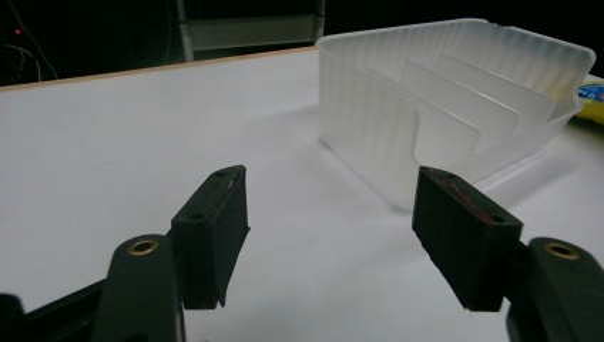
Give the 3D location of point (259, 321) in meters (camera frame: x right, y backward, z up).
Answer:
(-0.024, -0.176, -0.086)

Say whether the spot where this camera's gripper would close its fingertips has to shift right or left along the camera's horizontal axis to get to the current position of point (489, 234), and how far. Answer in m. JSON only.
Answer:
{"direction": "right", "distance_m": 0.032}

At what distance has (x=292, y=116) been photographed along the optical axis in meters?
0.343

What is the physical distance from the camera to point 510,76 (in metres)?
0.328

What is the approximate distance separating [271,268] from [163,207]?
0.098 m

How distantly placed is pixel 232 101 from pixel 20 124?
0.207 metres

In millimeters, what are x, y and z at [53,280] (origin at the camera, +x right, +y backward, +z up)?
(-151, -186, -66)

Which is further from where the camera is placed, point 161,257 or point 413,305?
point 413,305

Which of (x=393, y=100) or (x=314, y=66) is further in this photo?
(x=314, y=66)

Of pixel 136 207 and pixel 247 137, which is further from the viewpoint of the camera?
pixel 247 137

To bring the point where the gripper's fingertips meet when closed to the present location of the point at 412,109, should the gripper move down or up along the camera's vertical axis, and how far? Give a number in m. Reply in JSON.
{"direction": "up", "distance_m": 0.046}

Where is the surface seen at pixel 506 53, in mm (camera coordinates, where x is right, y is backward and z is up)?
(218, -327, 126)

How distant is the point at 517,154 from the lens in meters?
0.279

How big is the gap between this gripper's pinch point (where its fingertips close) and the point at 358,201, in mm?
144

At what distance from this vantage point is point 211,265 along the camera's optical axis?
7.1cm

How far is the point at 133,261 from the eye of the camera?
6.2 centimetres

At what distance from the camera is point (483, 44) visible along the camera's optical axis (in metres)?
0.342

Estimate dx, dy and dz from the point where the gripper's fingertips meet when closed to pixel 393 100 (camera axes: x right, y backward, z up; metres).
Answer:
(0.050, -0.087, 0.053)

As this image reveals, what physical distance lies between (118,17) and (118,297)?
5.264 feet

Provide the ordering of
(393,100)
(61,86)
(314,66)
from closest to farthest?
(393,100) → (61,86) → (314,66)

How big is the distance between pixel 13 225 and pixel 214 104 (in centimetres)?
20.4

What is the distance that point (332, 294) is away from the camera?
0.191 meters

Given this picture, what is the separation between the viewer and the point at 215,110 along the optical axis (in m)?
0.342

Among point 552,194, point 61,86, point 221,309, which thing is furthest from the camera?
point 61,86

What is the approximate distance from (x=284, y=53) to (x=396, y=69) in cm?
21.6

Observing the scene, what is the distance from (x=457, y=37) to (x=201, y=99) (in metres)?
0.302

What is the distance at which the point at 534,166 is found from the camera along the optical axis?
0.305 meters
